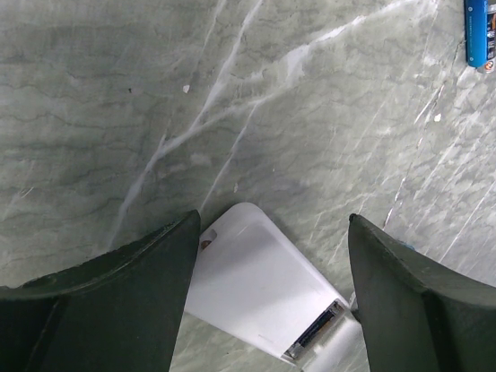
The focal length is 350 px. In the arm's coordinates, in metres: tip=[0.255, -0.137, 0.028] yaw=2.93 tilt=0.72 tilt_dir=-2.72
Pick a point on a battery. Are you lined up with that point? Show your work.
Battery: at (475, 1)
Spot straight below the gripper: (259, 209)
Error right in the picture ≈ 0.135 m
Error up in the picture ≈ 0.084 m
Picture right, in the arm's axes = (cos(yaw), sin(yaw)) = (cos(2.93), sin(2.93)) = (-0.978, 0.210)
Picture up, in the arm's axes = (-sin(yaw), cos(yaw)) = (-0.210, -0.978)
Move = error right × picture right + error up × picture up = 0.135 × (-0.978, 0.210) + 0.084 × (-0.210, -0.978) = (-0.150, -0.054) m
Goal = tip + move = (0.255, -0.137) + (-0.150, -0.054) = (0.105, -0.191) m
Distance to move = √((-0.150)² + (-0.054)²) = 0.159 m
Lined up (within 0.02 m)? 0.159 ≥ 0.02, so no
